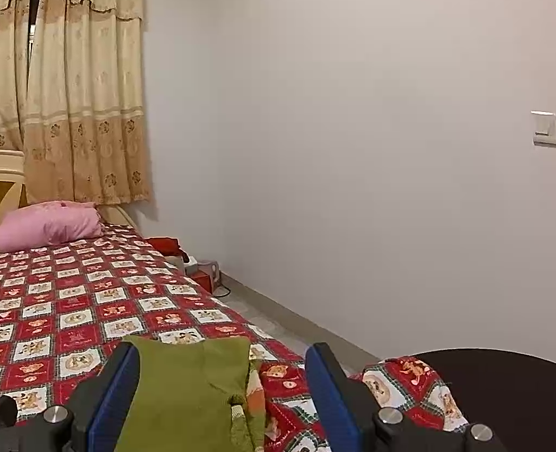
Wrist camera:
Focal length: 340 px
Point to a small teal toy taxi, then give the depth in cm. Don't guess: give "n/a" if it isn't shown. n/a
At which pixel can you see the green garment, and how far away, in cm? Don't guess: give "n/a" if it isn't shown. [183, 419], 28.4 cm
